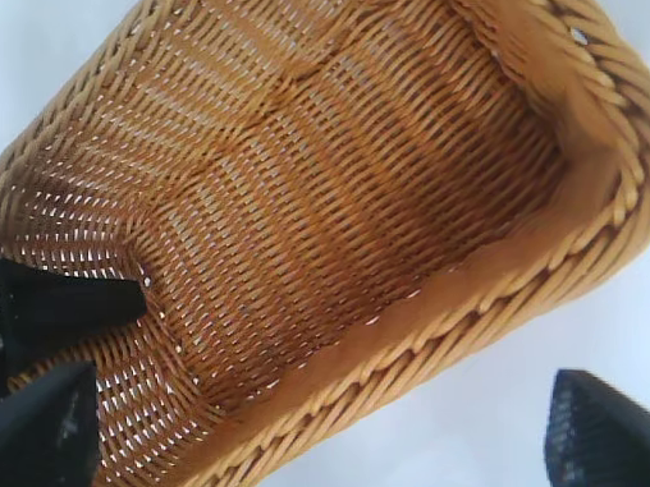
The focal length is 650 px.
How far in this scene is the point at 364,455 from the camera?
338mm

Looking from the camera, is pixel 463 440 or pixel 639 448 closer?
pixel 639 448

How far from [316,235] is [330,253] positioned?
12mm

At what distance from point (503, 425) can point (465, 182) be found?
0.108m

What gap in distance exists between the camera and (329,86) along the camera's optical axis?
0.327 m

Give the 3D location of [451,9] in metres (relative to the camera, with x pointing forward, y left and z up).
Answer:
(0.291, -0.056, 0.104)

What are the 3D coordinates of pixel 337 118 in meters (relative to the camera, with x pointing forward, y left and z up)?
(0.324, -0.006, 0.062)

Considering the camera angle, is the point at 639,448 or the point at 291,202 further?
the point at 291,202

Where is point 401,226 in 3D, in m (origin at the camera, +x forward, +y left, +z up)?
(0.307, -0.036, 0.008)

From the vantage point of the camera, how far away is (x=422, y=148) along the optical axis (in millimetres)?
300

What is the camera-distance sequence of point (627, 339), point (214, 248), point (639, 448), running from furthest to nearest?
1. point (214, 248)
2. point (627, 339)
3. point (639, 448)

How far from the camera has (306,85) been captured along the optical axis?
333mm

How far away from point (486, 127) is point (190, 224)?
0.174 meters

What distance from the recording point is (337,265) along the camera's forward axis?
1.071 ft

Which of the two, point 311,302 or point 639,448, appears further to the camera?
point 311,302

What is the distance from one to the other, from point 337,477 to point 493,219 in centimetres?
16.5

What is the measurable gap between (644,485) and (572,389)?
2.2 centimetres

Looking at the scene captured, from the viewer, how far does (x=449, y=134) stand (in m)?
0.293

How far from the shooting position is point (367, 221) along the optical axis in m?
0.317

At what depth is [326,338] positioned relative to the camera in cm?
33.2

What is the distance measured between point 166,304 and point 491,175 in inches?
7.50

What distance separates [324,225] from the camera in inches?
13.01

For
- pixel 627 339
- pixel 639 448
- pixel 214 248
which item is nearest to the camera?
pixel 639 448
